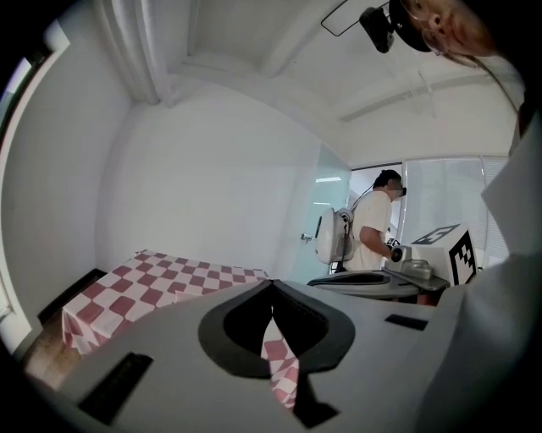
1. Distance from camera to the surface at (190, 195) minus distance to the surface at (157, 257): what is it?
By about 55.3 cm.
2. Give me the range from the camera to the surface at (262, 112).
133.0 cm or so.
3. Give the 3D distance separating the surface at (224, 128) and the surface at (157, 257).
About 134.5 cm.
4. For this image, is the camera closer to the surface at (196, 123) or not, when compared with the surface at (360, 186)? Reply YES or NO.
YES.
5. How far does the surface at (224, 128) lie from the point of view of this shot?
Roughly 118.0 cm.
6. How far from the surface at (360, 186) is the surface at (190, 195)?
I get 306.0 cm.
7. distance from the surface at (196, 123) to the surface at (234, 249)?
Looks like 143.7 cm.
